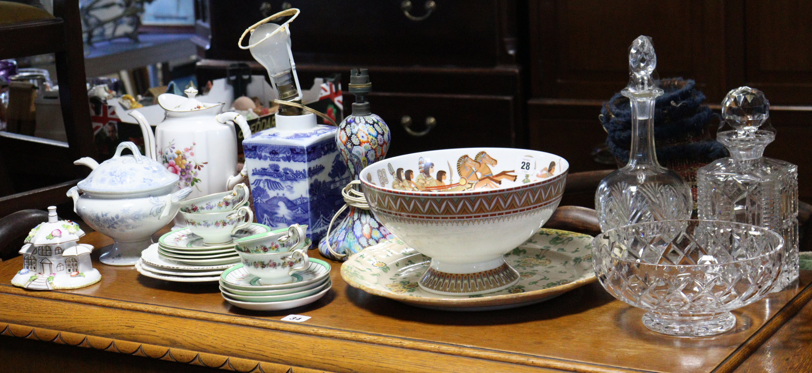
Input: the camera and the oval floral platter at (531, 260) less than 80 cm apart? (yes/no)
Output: no
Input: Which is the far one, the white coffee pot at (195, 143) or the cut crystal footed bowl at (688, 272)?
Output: Between the cut crystal footed bowl at (688, 272) and the white coffee pot at (195, 143), the one that lies farther from the camera is the white coffee pot.
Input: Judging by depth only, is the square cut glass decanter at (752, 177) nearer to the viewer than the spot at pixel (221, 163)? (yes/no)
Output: yes
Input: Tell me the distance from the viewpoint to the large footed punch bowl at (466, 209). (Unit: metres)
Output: From the viewpoint of this photo, the large footed punch bowl at (466, 209) is 1.759 m away.
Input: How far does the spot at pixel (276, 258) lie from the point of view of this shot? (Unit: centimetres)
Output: From the lens, the spot at pixel (276, 258) is about 187.7 cm away.
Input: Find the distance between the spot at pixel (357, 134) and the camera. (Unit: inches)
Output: The spot at pixel (357, 134) sits 82.2 in from the camera.
